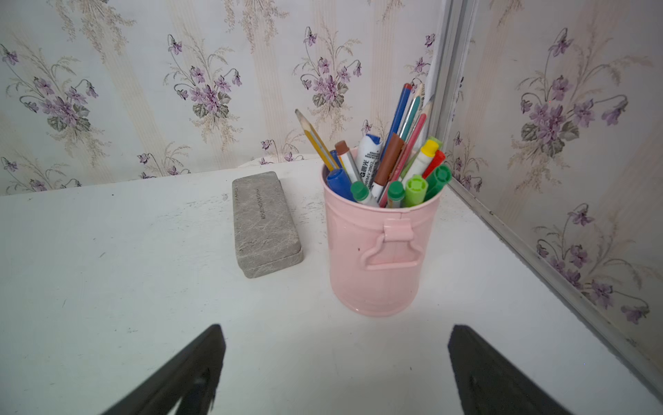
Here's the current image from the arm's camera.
**Question:** Reading the objects left to right like words in a sentence, does the grey block at pixel 268,247 come after or before the pink cup?
**Answer:** Before

**Question:** If the image were spun half a turn in its own plane, would the grey block at pixel 268,247 lie to the left or right of the pink cup?
**Answer:** Right

**Question:** Would it be correct to say the pink cup sits farther from the lens than the grey block at pixel 268,247?
**Answer:** No

